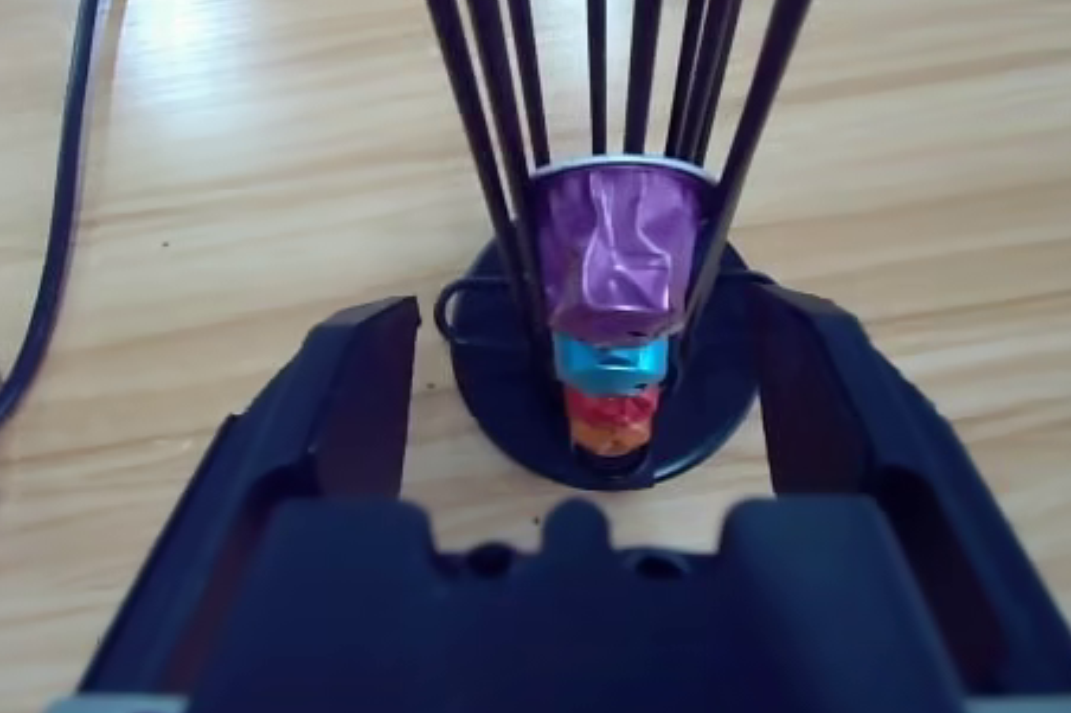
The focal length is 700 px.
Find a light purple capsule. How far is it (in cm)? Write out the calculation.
Position in the image: (619, 219)
Opposite edges: (621, 157), (621, 344)
Size in the image = 344 − 157 = 187 px
Physical size ≈ 3.1 cm
Distance = focal length × physical size ÷ size in the image = 700 × 3.1 ÷ 187 = 11.6 cm
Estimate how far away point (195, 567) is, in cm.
6.8
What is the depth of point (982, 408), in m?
0.24
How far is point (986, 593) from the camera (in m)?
0.06
